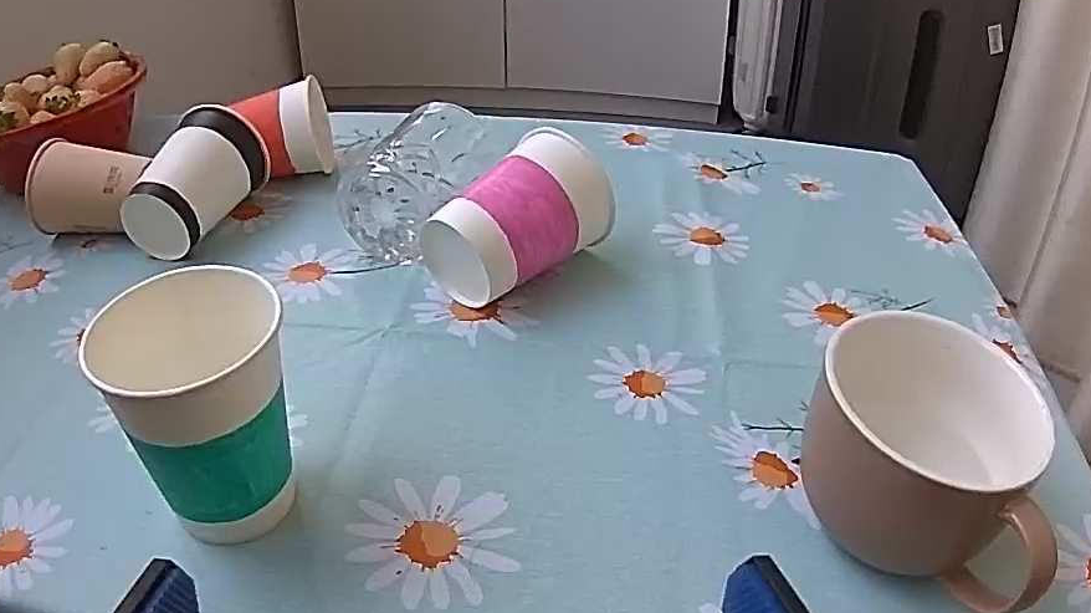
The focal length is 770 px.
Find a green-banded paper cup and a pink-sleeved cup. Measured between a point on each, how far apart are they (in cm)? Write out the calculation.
Green-banded paper cup: at (184, 361), depth ~ 28.7 cm
Pink-sleeved cup: at (542, 204), depth ~ 39.3 cm
Gap in the image plane ~ 17.3 cm
Depth gap = 39.3 - 28.7 = 10.6 cm
Total distance = sqrt(gap in the image plane**2 + depth gap**2) = sqrt(17.3**2 + 10.6**2) = 20.3 cm
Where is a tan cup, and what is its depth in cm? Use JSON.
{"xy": [930, 439], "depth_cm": 28.8}
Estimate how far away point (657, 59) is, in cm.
160.1
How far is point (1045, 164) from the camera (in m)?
0.913
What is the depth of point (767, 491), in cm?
30.5
